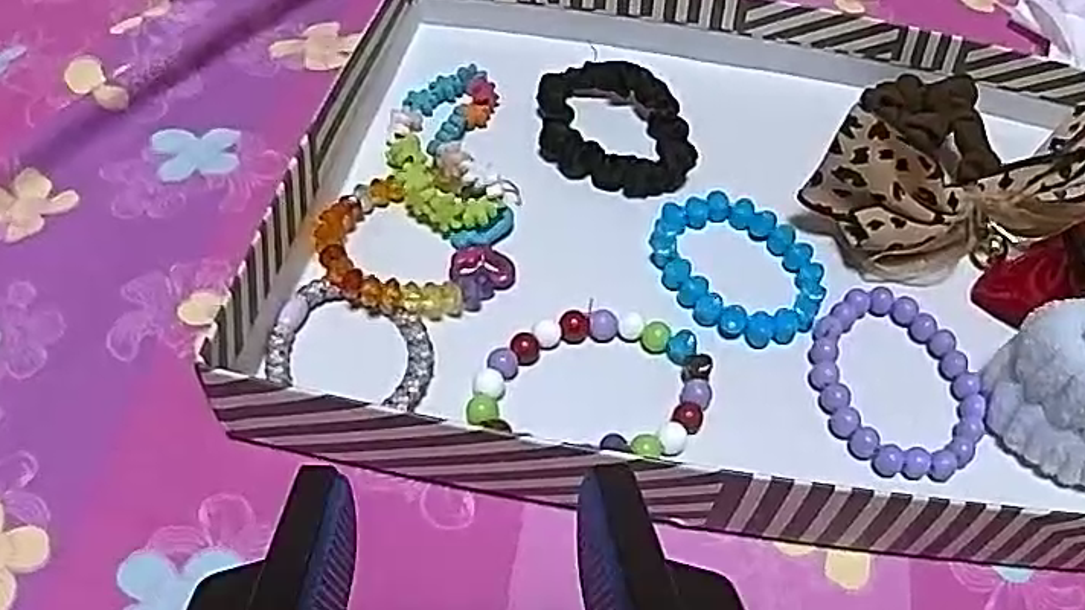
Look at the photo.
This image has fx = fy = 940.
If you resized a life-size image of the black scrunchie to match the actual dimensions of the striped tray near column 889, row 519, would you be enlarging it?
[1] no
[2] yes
[2]

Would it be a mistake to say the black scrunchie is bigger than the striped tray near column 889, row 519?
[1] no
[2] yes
[2]

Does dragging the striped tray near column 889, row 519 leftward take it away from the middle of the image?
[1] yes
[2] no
[2]

